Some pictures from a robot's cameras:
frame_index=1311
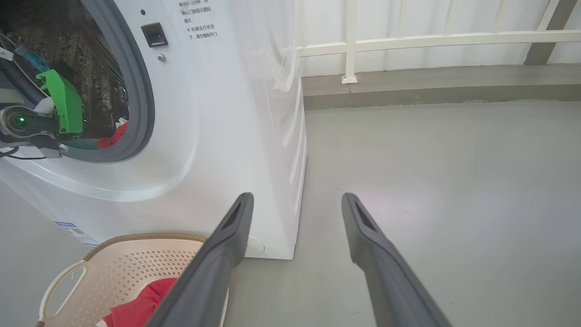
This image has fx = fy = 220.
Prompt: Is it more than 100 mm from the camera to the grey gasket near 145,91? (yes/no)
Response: yes

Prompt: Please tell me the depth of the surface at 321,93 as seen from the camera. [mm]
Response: 1012 mm

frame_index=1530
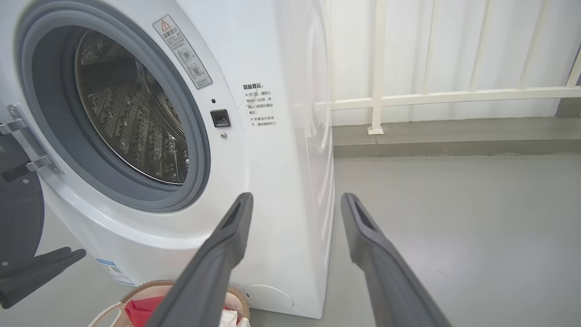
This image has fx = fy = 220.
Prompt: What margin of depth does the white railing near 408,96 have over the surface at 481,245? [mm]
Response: 424 mm

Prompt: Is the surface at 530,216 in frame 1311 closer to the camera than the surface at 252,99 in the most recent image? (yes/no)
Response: no

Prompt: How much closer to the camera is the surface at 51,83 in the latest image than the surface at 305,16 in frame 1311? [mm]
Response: 605 mm

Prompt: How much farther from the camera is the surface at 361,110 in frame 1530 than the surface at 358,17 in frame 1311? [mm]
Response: 194 mm

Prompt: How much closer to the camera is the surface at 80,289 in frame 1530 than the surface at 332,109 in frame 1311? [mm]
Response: 385 mm

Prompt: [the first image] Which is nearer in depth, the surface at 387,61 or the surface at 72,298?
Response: the surface at 72,298

